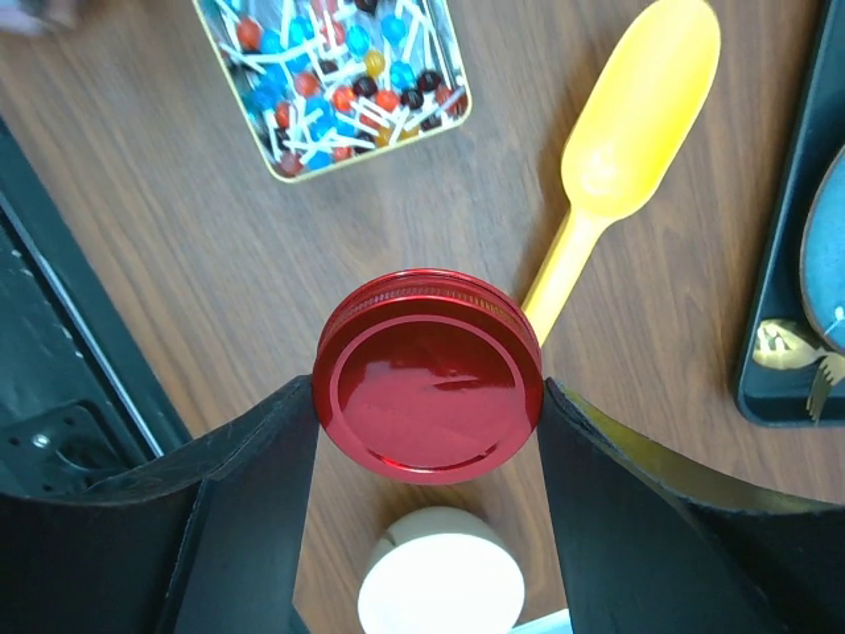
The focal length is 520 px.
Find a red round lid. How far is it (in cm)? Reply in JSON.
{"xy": [429, 379], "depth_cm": 13.5}
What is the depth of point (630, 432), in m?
0.101
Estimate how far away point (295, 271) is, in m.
0.344
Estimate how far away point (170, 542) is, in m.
0.065
